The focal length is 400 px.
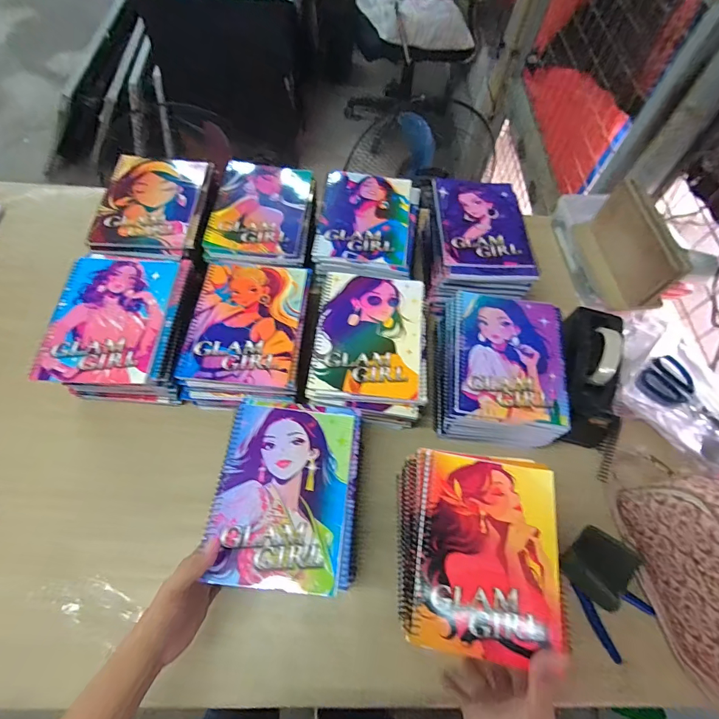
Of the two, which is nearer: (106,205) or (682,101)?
(106,205)

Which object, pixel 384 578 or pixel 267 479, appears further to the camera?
pixel 384 578

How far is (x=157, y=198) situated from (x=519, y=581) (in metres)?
0.767

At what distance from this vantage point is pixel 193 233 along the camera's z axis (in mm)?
651

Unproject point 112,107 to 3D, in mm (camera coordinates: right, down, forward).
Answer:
(-1324, -1346, 2130)

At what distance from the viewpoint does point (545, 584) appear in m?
0.421

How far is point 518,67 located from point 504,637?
6.613ft

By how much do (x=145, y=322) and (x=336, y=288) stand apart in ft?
0.907

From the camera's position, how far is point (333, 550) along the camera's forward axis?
1.419ft

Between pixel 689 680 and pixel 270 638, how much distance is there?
1.714ft

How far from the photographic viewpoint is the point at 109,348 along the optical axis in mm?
539

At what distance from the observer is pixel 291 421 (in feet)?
1.642

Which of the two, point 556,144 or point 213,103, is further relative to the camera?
point 213,103

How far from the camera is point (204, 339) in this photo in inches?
21.67

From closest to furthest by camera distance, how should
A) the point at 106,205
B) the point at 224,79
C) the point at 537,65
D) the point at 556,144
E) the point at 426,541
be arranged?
1. the point at 426,541
2. the point at 106,205
3. the point at 556,144
4. the point at 537,65
5. the point at 224,79

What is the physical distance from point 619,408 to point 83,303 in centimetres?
84.3

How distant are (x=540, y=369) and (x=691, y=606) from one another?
33.3cm

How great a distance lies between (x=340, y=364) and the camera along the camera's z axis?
545 millimetres

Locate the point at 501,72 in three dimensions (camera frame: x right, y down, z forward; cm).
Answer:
(61.6, -124.7, 172.7)

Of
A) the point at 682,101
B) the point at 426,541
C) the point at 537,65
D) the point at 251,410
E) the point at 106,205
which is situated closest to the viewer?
the point at 426,541

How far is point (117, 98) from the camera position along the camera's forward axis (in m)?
2.127

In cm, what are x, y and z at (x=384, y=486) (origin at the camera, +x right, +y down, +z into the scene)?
(3.7, 18.7, 58.6)

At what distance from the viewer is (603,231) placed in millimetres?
736
